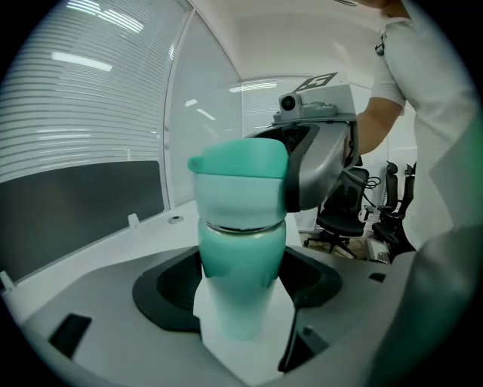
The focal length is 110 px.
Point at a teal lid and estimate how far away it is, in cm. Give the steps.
Position in the image: (249, 157)
Edges: (237, 175), (239, 140)
Size in the image = √((239 - 237)² + (175 - 140)²) = 35 px
Real size ≈ 1.6 cm
Depth = focal length × real size / size in the image = 110 × 1.6 / 35 = 5.0 cm
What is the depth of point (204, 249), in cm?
6.4
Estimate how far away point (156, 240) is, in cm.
29.3
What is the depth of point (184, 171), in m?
0.64
